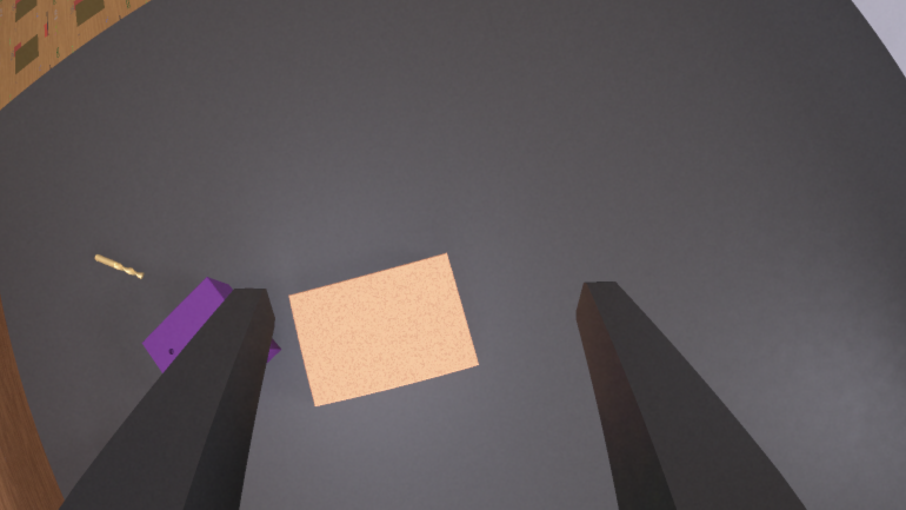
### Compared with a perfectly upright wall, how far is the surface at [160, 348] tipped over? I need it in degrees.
90

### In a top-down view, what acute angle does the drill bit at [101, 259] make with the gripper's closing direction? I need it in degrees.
16

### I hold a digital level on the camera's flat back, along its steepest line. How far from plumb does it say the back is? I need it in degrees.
79

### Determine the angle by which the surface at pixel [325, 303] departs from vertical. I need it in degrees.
90

